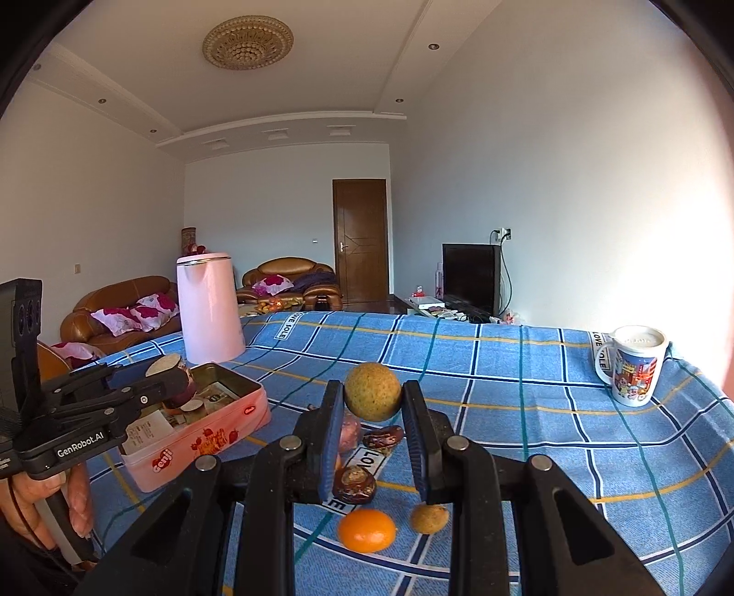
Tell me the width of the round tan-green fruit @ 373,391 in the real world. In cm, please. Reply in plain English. In reality, the round tan-green fruit @ 373,391 is 2.3 cm wide.
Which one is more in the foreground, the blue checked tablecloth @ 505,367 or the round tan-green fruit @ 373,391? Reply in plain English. Of the blue checked tablecloth @ 505,367 and the round tan-green fruit @ 373,391, the lower depth value goes to the round tan-green fruit.
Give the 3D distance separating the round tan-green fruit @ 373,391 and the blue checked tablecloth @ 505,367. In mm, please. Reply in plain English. distance from the round tan-green fruit @ 373,391 to the blue checked tablecloth @ 505,367 is roughly 369 mm
